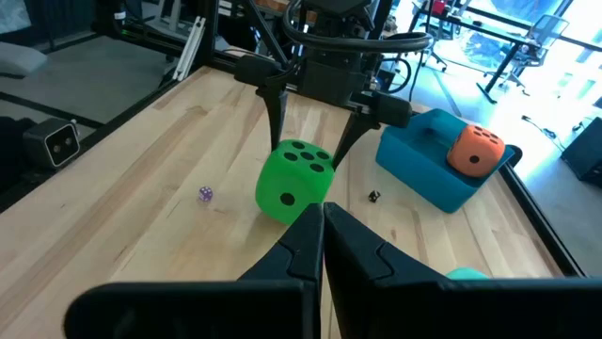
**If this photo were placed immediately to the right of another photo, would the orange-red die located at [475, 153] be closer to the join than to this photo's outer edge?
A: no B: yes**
A

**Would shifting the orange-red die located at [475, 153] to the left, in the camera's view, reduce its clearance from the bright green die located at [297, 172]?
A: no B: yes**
B

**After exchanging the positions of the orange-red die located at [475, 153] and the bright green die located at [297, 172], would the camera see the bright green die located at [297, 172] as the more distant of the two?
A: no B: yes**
B

